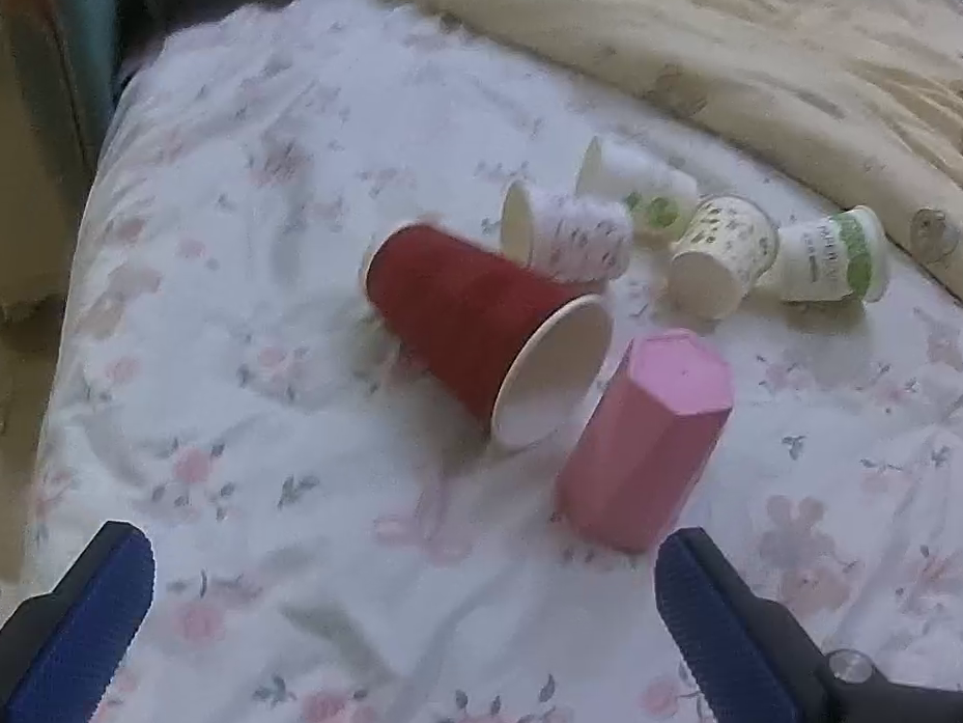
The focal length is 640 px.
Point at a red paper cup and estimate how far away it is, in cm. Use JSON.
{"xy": [510, 340], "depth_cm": 27.9}
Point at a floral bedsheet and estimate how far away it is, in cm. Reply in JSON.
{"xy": [395, 715], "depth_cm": 23.1}
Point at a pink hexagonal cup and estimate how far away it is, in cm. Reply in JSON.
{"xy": [648, 443], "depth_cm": 24.6}
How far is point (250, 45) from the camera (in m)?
0.63
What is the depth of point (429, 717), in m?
0.23
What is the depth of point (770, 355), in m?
0.38
